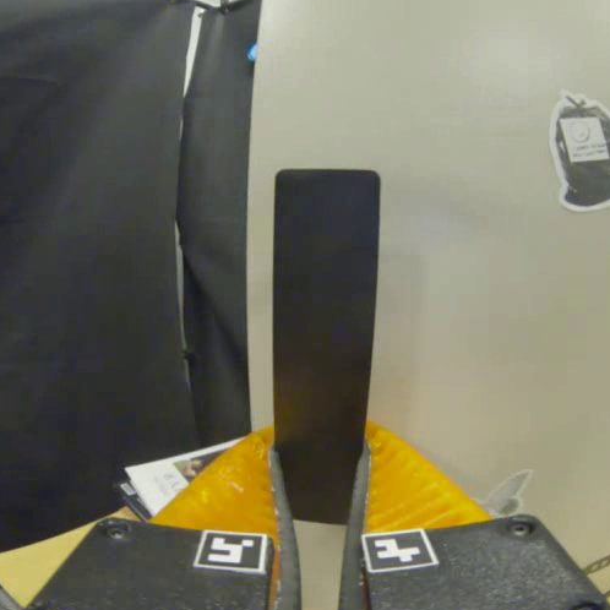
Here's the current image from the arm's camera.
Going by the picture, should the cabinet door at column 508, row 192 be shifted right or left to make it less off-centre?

left

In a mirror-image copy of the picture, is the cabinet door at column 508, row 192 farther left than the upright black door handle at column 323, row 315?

yes

